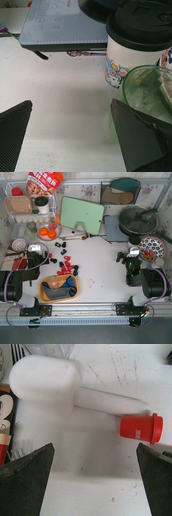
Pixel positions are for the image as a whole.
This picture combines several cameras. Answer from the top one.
Prompt: Give me the side offset to the black-lidded paper cup at pixel (138, 46), measured from the fingertips. Give it in centimetres. Answer in a sentence.
Response: I need to move sideways to line up with the black-lidded paper cup at pixel (138, 46), and the move is 8.1 cm to the right.

Prompt: How much left-right adjustment before the fingers are lined up with the cooktop at pixel (70, 24), in centimetres? Answer in a sentence.
Response: The lateral offset of the cooktop at pixel (70, 24) from the gripper fingertips is 0.4 cm to the right.

Prompt: How far in front of the tool tip does the black-lidded paper cup at pixel (138, 46) sit along the approach axis, ignoring sideways offset, in centimetres? Answer in a sentence.
Response: The remaining forward travel before the fingers are even with the black-lidded paper cup at pixel (138, 46) is 5.3 cm.

Prompt: How far forward along the gripper's axis does the cooktop at pixel (70, 24) sit relative to the gripper's fingertips, in centimetres? Answer in a sentence.
Response: Along where the gripper points, the separation between its tips and the cooktop at pixel (70, 24) is 19.6 cm.

